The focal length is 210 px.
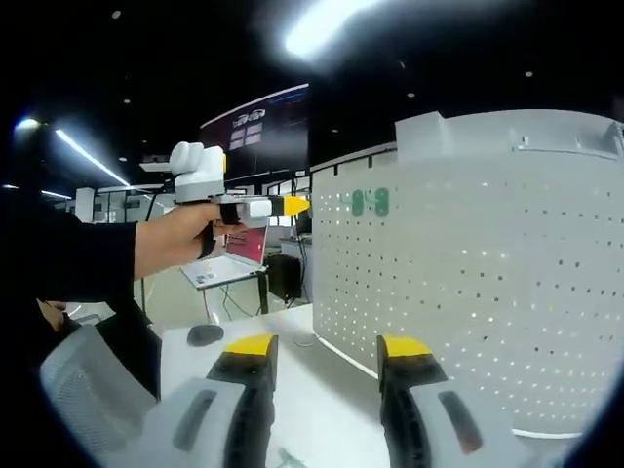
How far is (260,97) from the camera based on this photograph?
635 mm

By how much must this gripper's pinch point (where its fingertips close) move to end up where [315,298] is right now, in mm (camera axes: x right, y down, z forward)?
(-29, 81, 333)

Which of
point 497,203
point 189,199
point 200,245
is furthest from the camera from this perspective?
point 200,245

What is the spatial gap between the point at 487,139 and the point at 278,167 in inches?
22.69

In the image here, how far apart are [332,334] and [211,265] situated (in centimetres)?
58.4

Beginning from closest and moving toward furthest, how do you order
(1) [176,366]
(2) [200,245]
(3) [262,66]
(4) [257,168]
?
(2) [200,245]
(1) [176,366]
(4) [257,168]
(3) [262,66]

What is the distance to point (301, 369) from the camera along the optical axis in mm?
349

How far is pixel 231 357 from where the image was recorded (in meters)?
0.087

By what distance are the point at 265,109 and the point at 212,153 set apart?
564 mm

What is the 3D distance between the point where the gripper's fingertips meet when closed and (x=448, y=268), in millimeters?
172

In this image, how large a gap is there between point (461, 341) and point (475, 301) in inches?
2.29

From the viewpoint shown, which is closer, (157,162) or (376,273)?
(376,273)

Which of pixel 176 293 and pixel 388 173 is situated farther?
pixel 176 293

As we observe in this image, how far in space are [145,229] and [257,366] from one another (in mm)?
209

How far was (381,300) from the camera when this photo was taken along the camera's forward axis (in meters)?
0.308

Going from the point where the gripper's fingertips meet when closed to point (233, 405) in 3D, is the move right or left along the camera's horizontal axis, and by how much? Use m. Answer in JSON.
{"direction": "left", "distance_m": 0.043}

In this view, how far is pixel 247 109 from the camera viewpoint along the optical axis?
0.658 m

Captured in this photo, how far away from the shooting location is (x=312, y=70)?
1838 mm

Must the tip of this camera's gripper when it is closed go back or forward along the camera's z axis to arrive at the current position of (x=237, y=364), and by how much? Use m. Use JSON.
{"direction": "back", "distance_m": 0.046}

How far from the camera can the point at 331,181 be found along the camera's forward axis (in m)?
0.389

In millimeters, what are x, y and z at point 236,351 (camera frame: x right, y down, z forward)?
(-47, 61, 93)

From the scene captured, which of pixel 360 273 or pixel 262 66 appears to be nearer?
pixel 360 273

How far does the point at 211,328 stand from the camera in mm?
428

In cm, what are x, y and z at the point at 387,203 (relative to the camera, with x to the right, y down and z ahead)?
(9.5, -5.3, 29.1)

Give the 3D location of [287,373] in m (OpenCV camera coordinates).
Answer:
(-0.069, 0.258, 0.330)

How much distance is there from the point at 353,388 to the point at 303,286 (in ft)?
7.629

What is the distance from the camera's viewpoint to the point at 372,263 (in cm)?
32.1
